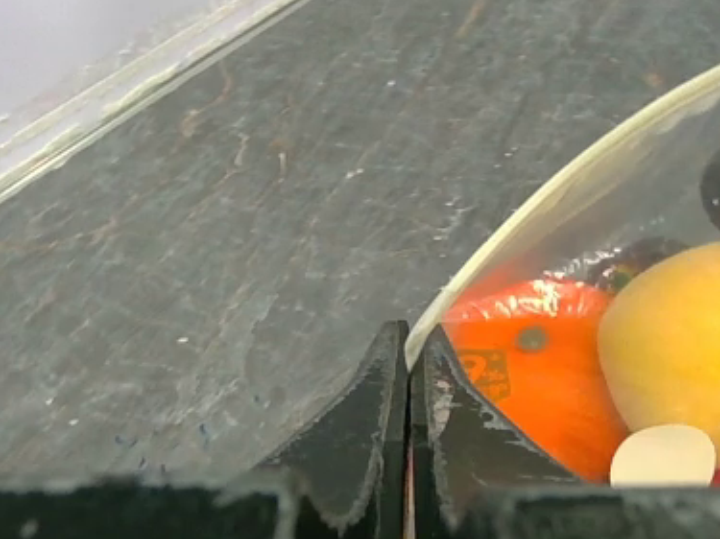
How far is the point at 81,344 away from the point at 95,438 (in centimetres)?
7.1

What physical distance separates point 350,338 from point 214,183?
0.184m

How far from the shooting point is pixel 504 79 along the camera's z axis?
1.873 feet

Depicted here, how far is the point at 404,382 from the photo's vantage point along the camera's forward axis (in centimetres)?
11.4

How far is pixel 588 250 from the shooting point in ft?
0.551

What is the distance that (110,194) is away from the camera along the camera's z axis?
0.559m

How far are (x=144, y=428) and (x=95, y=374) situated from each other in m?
0.055

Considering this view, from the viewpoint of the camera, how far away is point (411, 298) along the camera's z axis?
1.447 feet

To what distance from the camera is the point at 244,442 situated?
1.303 feet

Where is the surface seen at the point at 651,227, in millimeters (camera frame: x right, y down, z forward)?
(70, -10, 175)

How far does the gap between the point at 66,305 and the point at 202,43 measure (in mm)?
293

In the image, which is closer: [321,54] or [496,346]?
[496,346]

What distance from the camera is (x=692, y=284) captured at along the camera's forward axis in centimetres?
17.7

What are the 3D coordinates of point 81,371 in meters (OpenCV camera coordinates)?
(-0.161, 0.059, 0.451)

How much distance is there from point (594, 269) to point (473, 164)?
348 mm

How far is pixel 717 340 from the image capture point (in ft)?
0.574

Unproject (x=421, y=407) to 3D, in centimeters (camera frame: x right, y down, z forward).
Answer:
(0.8, 1.9, 10.1)

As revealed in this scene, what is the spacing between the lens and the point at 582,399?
0.170 m

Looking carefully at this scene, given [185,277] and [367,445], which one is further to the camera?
[185,277]

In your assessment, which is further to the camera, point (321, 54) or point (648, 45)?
point (321, 54)

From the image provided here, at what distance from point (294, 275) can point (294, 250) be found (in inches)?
0.85

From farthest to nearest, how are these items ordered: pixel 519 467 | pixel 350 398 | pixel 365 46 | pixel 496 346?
pixel 365 46, pixel 496 346, pixel 350 398, pixel 519 467

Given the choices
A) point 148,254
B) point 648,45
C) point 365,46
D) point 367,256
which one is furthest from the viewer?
point 365,46
